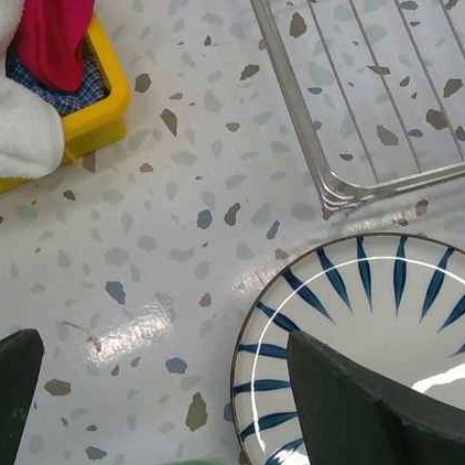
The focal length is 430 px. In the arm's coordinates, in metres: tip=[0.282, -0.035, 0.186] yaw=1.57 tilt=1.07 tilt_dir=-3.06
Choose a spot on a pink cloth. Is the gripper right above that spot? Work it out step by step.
Pink cloth: pixel (49, 41)
Going straight down, the gripper lands at: (207, 352)
Error right in the image ≈ -0.110 m
Error up in the image ≈ 0.224 m
Image right, in the arm's axes = (cos(yaw), sin(yaw)) = (cos(1.57), sin(1.57)) = (0.001, 1.000)
Image up, in the arm's axes = (-sin(yaw), cos(yaw)) = (-1.000, 0.001)
Move = error right · image right + error up · image up = -0.110 · (0.001, 1.000) + 0.224 · (-1.000, 0.001) = (-0.224, -0.110) m
New position = tip + move = (0.282, -0.035) + (-0.224, -0.110) = (0.058, -0.145) m
Distance to move = √((-0.224)² + (-0.110)²) = 0.250 m
Lined up (within 0.02 m)? 0.250 ≥ 0.02, so no
